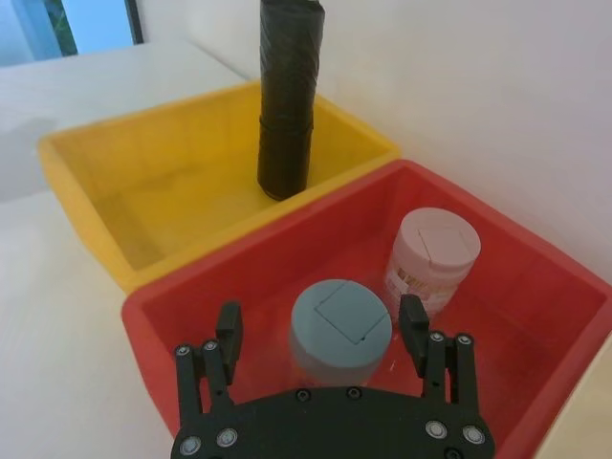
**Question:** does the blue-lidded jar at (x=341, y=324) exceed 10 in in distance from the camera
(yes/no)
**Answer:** No.

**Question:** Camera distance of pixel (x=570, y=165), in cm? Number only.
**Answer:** 26.5

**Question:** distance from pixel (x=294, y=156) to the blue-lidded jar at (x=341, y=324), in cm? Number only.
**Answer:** 17.3

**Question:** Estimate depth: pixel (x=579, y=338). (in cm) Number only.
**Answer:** 19.8

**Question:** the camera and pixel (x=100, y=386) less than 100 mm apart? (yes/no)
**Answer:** No.

